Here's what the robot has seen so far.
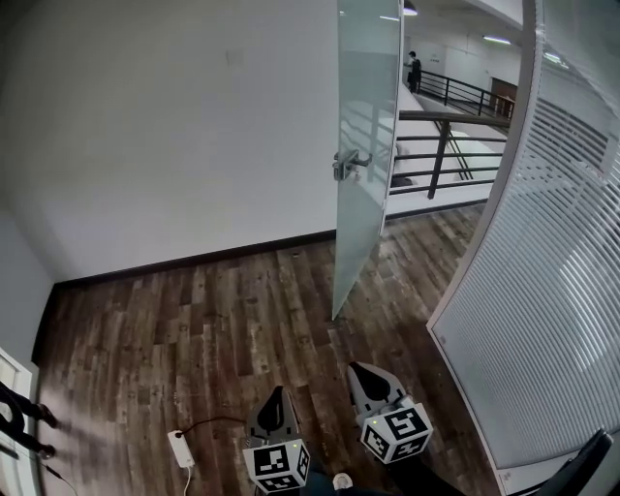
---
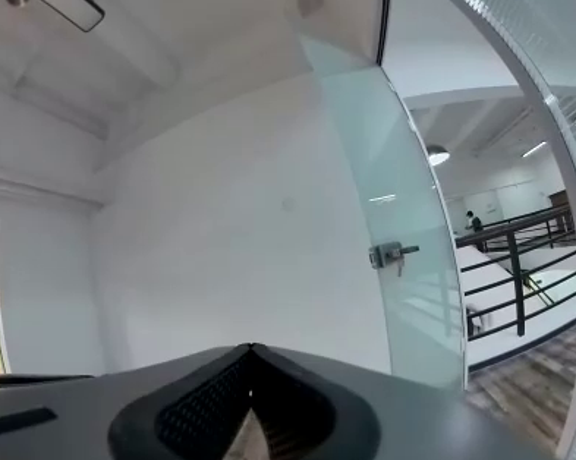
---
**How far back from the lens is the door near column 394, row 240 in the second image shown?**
about 0.78 m

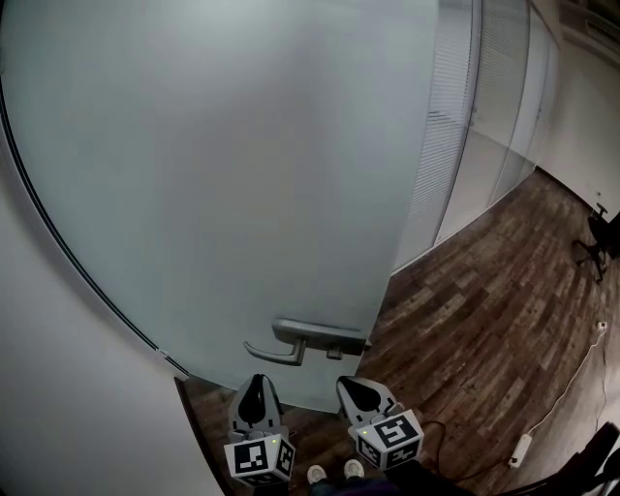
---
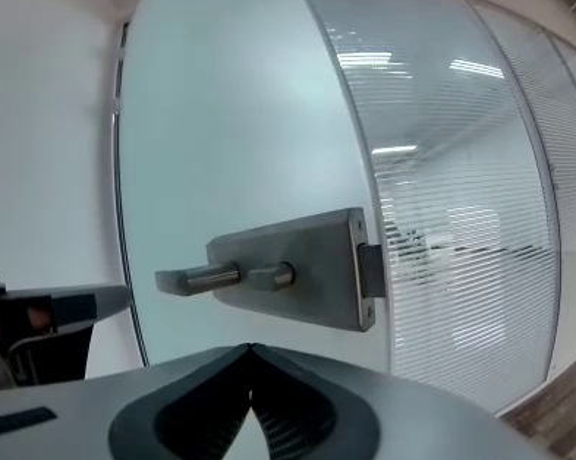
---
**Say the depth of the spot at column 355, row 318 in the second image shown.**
about 1.34 m

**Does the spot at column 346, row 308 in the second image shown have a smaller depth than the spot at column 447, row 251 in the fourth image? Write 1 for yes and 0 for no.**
0

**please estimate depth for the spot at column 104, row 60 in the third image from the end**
about 1.40 m

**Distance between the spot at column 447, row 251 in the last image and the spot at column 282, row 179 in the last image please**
about 0.66 m

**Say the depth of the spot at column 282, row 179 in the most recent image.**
about 0.75 m

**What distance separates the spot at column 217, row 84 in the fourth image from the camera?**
about 0.76 m

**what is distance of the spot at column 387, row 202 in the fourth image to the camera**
about 0.74 m

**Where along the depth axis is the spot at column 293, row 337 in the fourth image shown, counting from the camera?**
about 0.72 m

